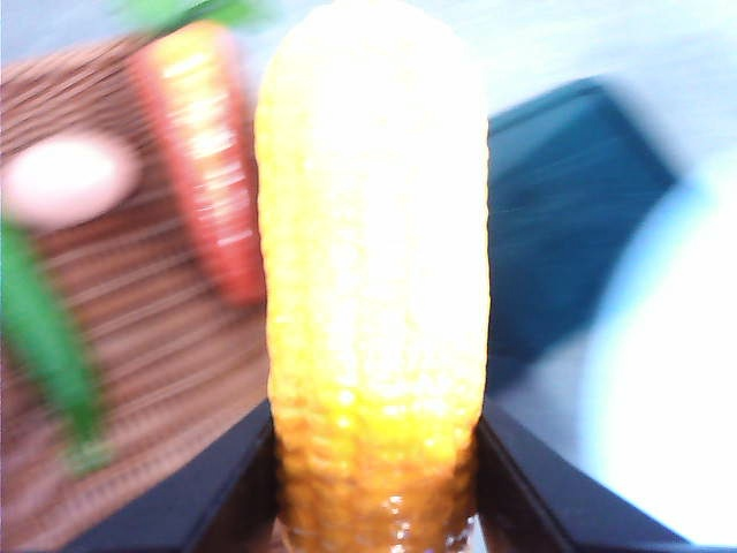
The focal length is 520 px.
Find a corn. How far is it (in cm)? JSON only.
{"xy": [375, 287], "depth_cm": 8.7}
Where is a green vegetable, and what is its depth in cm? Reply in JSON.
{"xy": [47, 333], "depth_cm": 24.9}
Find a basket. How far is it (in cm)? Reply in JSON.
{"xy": [162, 346], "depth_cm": 28.1}
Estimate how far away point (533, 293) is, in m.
0.347
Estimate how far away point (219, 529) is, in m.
0.081
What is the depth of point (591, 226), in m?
0.376
